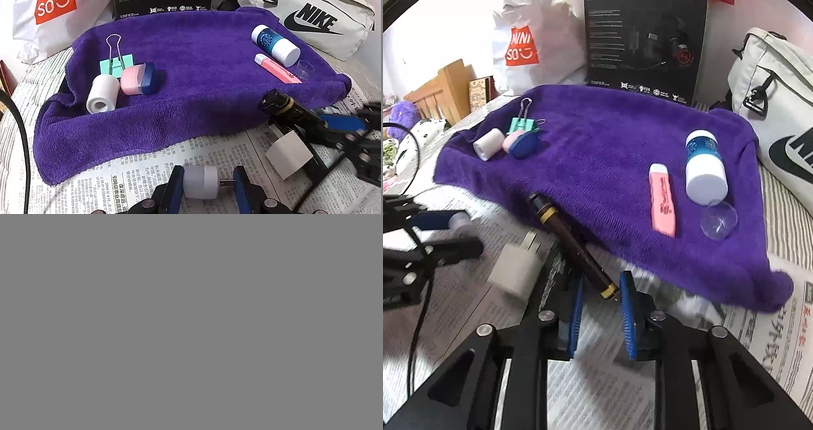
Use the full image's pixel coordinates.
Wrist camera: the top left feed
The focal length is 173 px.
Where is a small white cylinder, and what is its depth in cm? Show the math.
Location: (201, 182)
Endpoints: (201, 199), (202, 164)
Size in the image = √((202 − 201)² + (199 − 164)²) = 35 px
Actual size ≈ 2.3 cm
Distance from the camera = focal length × actual size ÷ size in the image = 173 × 2.3 ÷ 35 = 11.4 cm
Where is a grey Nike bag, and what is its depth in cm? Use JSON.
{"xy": [309, 7], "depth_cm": 24.1}
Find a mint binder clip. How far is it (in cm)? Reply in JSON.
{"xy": [117, 64], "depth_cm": 16.6}
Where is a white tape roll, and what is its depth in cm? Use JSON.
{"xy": [103, 94], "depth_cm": 12.7}
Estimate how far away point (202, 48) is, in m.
0.224
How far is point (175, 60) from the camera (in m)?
0.201
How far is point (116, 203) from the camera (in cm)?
10.6
